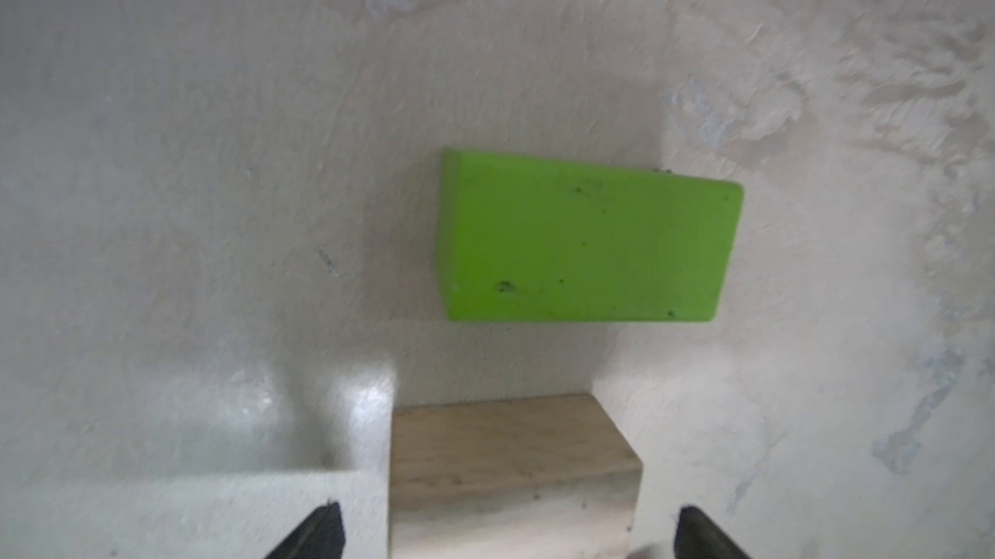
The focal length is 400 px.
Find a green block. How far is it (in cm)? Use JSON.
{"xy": [565, 240], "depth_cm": 7.6}
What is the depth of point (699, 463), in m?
0.145
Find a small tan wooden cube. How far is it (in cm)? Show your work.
Position in the image: (514, 478)
Endpoints: (389, 507), (638, 486)
Size in pixels = sqrt((638 - 389)**2 + (507 - 486)**2) = 250 px
Actual size ~ 6.0 cm
Depth = focal length * actual size / size in pixels = 400 * 6.0 / 250 = 9.6 cm
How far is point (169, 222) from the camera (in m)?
0.086
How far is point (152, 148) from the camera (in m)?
0.082
